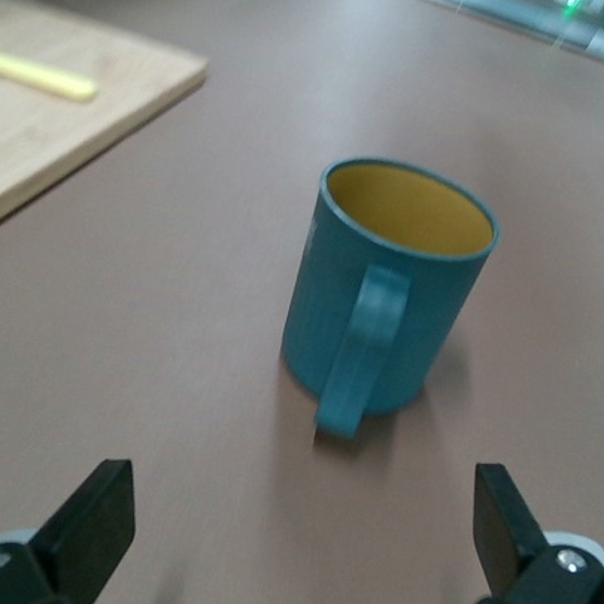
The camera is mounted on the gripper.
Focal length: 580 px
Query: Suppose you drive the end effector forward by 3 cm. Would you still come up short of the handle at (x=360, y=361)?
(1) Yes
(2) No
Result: 1
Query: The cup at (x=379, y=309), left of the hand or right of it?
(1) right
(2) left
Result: 1
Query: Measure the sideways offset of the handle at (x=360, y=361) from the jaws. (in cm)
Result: right 1.7 cm
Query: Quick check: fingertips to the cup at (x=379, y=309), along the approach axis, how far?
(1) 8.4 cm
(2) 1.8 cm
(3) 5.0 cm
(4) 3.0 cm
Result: 3
